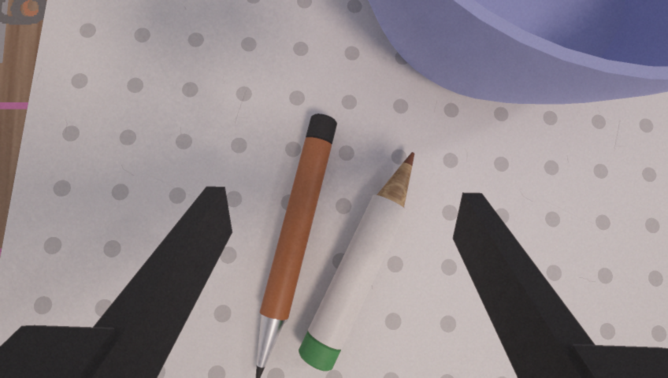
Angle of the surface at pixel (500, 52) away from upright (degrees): 7 deg
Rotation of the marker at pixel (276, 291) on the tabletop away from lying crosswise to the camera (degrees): 76 deg
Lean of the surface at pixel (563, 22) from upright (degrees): 90 deg
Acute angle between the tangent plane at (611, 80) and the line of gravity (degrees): 7 deg
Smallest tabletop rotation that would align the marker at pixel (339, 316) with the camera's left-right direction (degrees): 64 deg
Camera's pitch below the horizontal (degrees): 82 deg
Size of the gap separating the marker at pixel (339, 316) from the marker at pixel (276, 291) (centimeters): 0.9 centimetres
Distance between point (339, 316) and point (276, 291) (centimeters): 2.7 centimetres
